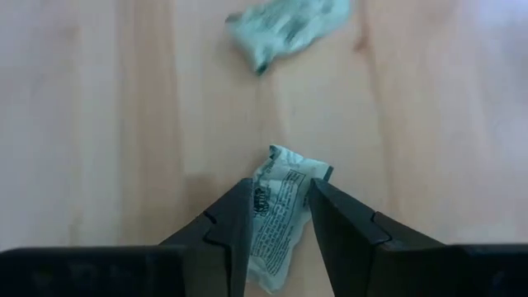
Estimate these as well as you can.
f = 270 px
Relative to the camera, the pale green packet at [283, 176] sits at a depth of 0.102 m.
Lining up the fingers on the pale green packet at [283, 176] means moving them 0.003 m left and 0.009 m up.
